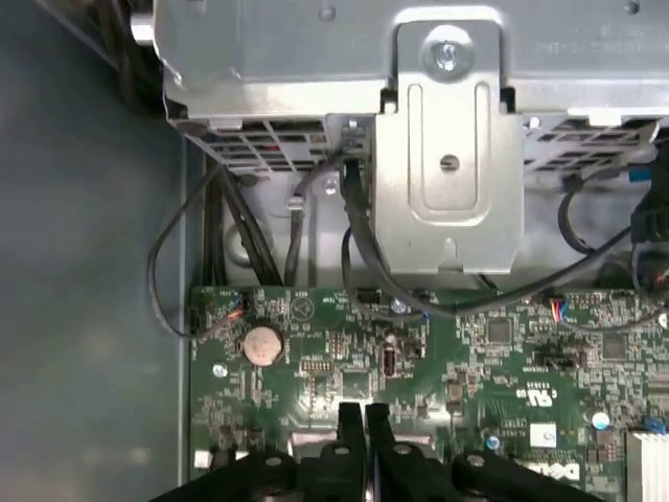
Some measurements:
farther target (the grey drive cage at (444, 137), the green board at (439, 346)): the green board
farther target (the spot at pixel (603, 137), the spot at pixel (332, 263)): the spot at pixel (332, 263)
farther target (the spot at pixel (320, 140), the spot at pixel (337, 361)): the spot at pixel (337, 361)
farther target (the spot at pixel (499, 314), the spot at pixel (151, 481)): the spot at pixel (499, 314)
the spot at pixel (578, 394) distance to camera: 21.1 cm
